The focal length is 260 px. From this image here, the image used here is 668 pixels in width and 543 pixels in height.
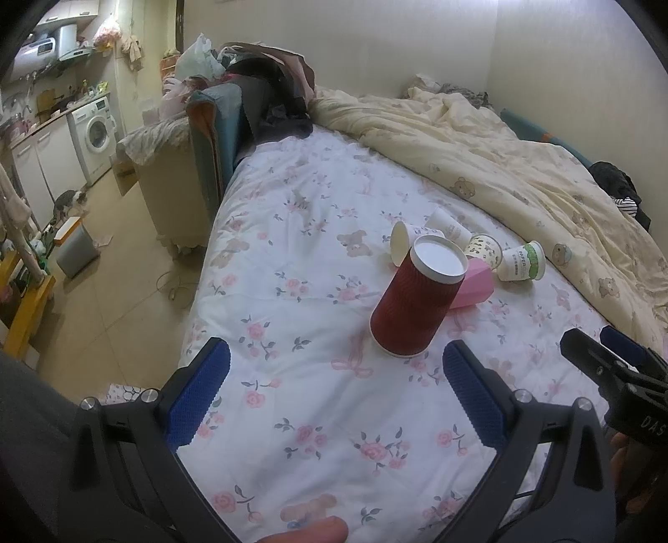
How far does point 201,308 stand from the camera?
0.929 ft

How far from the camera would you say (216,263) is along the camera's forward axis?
0.339 m

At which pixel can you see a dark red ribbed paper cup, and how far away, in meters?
(413,301), 0.237 meters

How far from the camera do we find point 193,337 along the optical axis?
0.258m

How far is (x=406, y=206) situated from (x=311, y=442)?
0.471 meters

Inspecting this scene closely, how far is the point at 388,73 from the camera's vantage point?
1237 millimetres

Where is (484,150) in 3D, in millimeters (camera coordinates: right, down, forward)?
(525, -416, 733)

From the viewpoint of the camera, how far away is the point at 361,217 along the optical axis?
46.9 cm

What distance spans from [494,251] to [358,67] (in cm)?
146.1

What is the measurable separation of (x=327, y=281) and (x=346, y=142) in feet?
1.940

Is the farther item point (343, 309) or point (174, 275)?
point (174, 275)

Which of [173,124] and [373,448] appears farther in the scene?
[173,124]

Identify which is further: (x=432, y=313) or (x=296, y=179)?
(x=296, y=179)

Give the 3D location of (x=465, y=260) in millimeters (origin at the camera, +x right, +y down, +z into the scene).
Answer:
(128, -7, 232)

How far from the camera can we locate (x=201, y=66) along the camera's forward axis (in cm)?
70.3

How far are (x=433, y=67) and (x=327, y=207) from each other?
154.2 cm

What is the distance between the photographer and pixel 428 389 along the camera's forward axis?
0.257 meters

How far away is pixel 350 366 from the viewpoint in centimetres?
27.0
